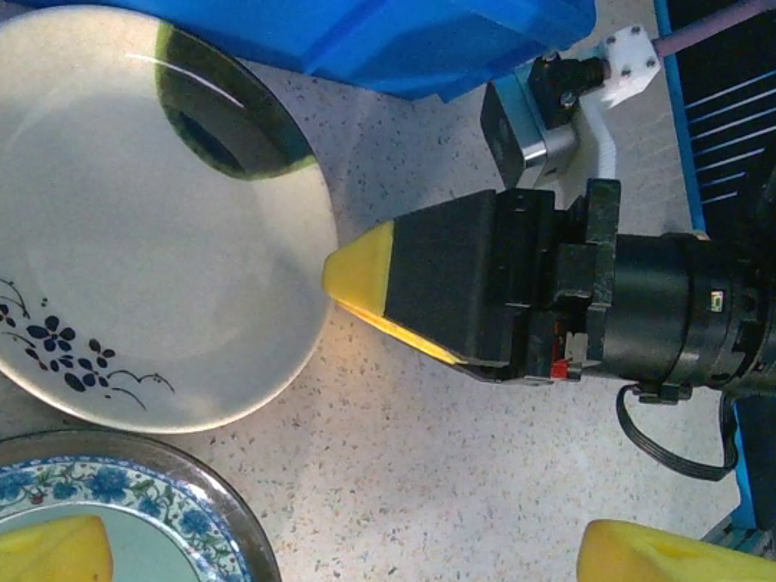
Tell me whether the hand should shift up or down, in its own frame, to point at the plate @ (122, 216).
Up
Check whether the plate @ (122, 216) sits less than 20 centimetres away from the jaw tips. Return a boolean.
True
